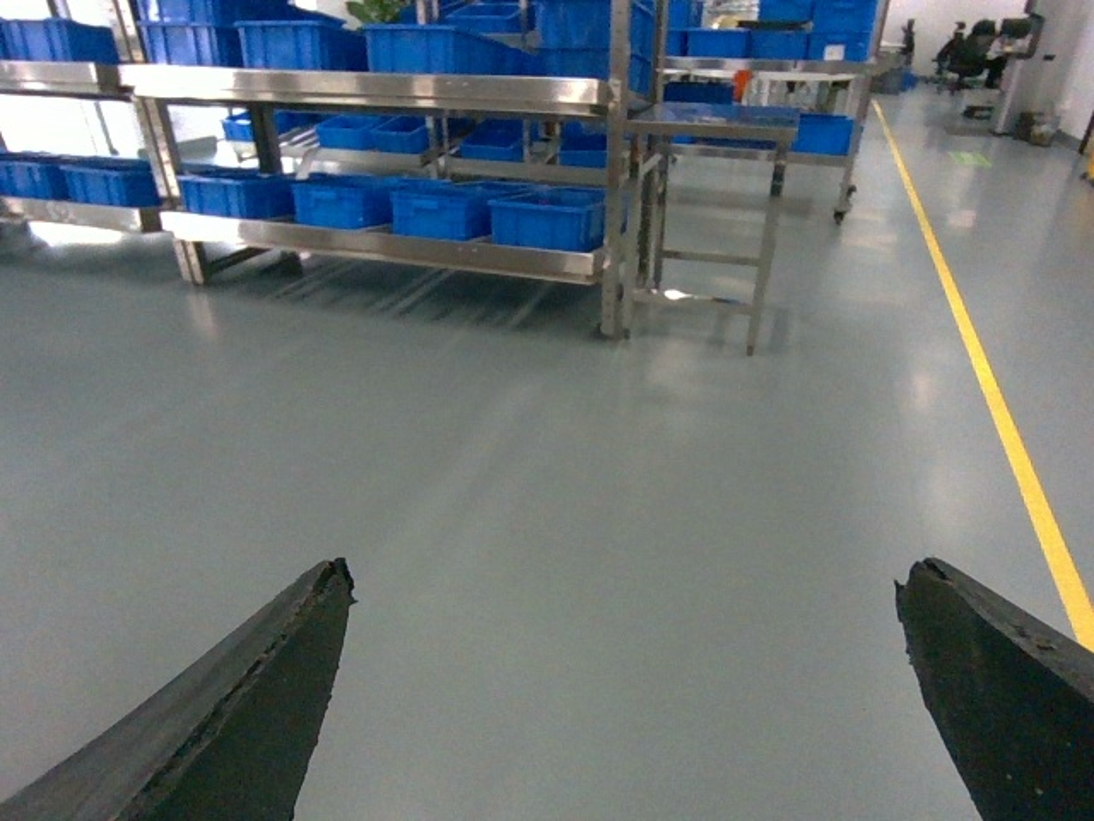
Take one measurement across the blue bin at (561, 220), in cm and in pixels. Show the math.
True size ≈ 39.9 cm
Opposite edges: (493, 220), (604, 220)
Size in the image = 604 - 493 = 111 px
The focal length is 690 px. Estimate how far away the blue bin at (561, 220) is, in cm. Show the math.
Depth = focal length × true size / size in the image = 690 × 39.9 / 111 = 248.0 cm
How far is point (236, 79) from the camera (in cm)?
249.9
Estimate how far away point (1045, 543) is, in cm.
160.6
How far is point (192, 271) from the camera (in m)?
3.041
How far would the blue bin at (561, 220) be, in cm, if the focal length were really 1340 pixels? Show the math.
Depth = focal length × true size / size in the image = 1340 × 39.9 / 111 = 481.7 cm
